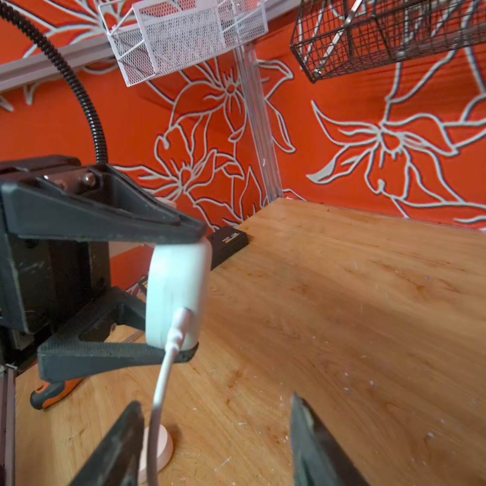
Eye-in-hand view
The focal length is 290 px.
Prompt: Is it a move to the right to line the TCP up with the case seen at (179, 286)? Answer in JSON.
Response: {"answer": false}

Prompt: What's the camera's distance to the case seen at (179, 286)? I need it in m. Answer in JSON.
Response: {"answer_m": 0.129}

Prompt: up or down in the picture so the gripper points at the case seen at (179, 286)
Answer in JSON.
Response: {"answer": "up"}

